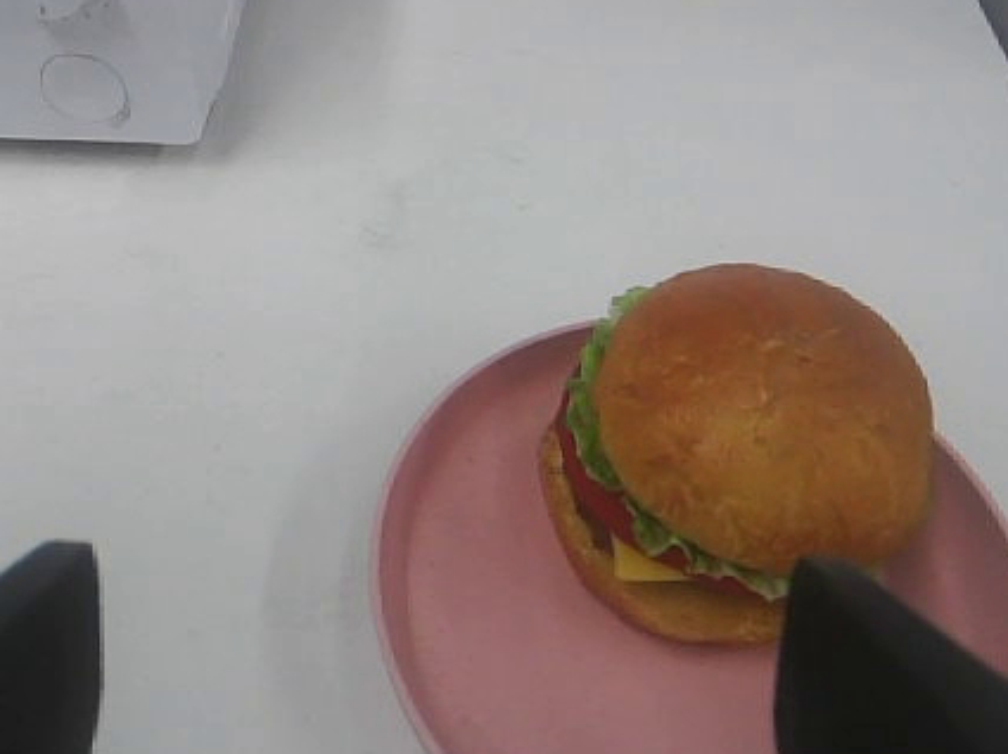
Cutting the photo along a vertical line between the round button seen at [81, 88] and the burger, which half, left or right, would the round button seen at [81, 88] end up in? Left
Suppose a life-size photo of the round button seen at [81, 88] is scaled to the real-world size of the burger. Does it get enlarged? Yes
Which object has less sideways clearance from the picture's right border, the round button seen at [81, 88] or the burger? The burger
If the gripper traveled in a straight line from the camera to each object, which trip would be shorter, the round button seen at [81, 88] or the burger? The burger
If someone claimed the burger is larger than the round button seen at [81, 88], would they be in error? No
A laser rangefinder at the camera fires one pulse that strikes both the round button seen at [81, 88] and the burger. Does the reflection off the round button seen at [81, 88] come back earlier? No
